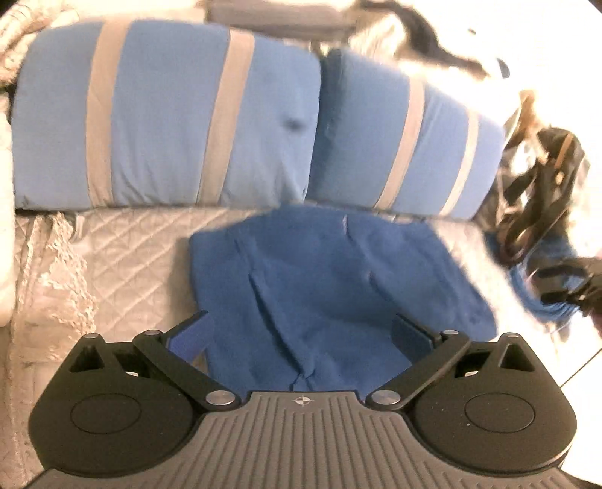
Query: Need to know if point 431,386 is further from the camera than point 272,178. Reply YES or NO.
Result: NO
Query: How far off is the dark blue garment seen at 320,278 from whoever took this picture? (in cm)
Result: 42.5 cm
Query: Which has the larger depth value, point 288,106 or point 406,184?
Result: point 406,184
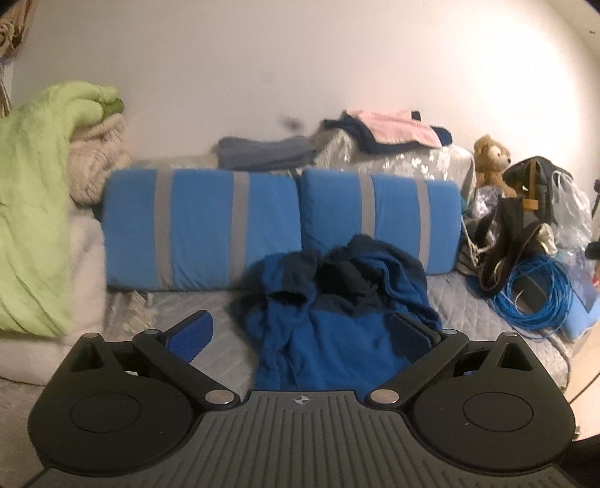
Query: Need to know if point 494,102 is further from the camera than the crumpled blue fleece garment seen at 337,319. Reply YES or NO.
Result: YES
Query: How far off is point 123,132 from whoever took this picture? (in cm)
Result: 81.5 cm
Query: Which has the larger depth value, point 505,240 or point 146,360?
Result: point 505,240
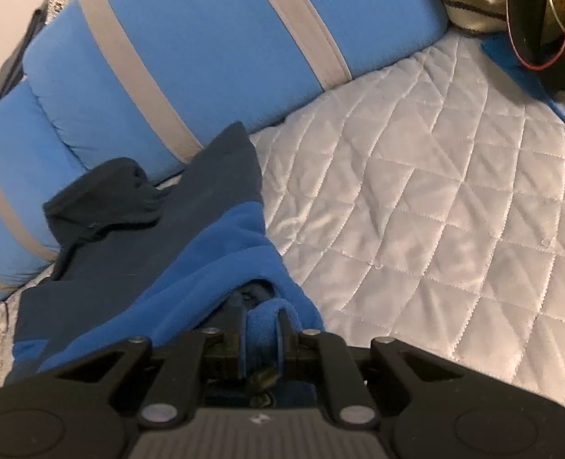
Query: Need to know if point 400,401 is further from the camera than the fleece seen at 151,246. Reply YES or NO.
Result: NO
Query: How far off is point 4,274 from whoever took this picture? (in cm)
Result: 55.5 cm
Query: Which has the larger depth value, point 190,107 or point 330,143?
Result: point 190,107
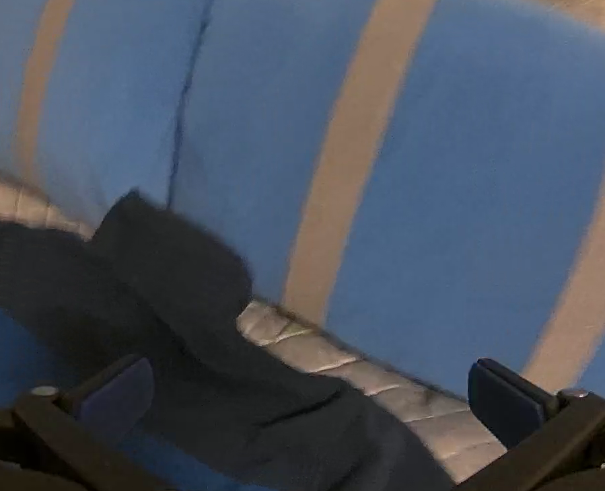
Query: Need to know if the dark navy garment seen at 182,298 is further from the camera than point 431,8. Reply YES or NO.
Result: YES
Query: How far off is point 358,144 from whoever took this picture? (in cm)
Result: 38.7 cm
